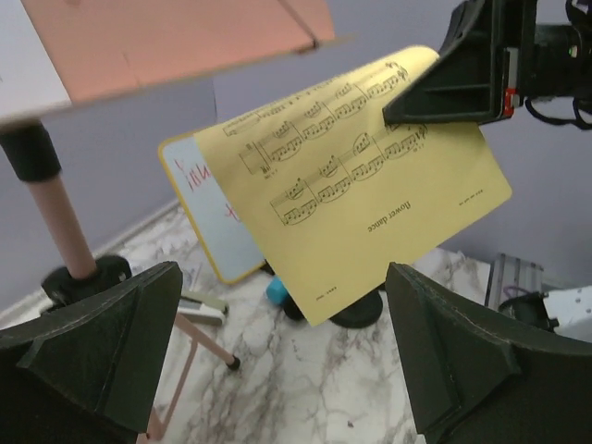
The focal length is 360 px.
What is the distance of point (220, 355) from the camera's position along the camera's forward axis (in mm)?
505

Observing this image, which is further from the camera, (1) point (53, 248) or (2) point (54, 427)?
(1) point (53, 248)

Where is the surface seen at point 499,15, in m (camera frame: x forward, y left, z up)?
(0.269, -0.151, 0.158)

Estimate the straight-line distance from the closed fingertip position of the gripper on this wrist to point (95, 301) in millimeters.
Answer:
70

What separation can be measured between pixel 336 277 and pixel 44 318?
0.756 feet

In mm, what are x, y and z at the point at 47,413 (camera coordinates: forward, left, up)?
(71, 50, -37)

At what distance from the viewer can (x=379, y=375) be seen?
0.556 m

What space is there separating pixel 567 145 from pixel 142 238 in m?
0.844

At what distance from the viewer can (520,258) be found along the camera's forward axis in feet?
2.518

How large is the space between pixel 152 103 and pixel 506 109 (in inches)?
28.30

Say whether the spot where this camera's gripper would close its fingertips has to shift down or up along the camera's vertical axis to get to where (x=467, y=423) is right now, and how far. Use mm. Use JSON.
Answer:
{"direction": "down", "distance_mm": 25}

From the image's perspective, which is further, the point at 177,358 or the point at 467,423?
the point at 177,358

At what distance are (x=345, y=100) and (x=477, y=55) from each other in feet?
0.352

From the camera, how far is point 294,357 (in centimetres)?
57.5

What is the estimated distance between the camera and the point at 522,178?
0.685m

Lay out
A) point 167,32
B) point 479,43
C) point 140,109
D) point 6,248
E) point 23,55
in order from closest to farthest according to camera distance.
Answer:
point 23,55 → point 167,32 → point 479,43 → point 6,248 → point 140,109

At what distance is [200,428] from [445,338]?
0.492 m

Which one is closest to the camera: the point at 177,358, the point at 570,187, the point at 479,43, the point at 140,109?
the point at 479,43

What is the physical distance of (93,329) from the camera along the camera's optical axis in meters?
0.086

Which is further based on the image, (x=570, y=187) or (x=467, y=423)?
(x=570, y=187)

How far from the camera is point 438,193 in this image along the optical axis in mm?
301

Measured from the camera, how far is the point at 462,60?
11.15 inches

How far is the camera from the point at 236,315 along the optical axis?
636 millimetres

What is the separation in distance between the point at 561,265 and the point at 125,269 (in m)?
0.808

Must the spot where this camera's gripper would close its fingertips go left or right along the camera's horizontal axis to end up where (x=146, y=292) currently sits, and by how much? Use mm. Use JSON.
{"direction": "left", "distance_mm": 42}

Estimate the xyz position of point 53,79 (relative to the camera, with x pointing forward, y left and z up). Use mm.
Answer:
(150, 103, 62)

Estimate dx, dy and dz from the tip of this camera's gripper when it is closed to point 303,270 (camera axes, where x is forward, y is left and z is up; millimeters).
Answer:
(148, -11, -17)
